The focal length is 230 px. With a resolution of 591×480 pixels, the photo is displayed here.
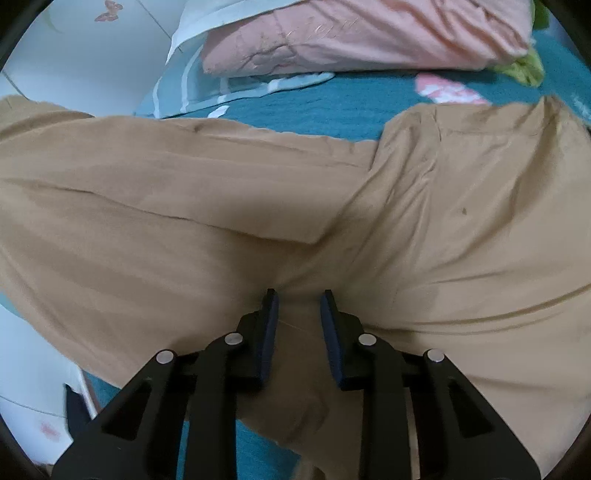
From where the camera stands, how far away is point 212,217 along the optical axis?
131 mm

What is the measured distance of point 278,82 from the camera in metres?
0.255

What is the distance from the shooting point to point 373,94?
19.0 centimetres

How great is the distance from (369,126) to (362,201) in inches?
3.78

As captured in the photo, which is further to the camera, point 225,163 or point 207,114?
point 207,114

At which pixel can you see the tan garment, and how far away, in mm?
(258, 206), 131 mm

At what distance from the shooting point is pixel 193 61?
0.284 meters

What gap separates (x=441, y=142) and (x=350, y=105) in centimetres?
10.6

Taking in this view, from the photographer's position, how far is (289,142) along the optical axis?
0.159 metres

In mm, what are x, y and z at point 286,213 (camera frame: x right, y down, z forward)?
(-5, -15, 129)

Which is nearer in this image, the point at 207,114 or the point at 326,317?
the point at 326,317

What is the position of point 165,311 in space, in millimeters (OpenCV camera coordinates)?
(-74, 40, 109)

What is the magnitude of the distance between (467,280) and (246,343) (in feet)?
0.387

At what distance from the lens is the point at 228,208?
5.18 inches

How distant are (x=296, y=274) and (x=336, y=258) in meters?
0.024

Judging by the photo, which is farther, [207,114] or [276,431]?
[207,114]

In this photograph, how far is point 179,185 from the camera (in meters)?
0.136

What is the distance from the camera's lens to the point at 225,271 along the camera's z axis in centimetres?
12.5
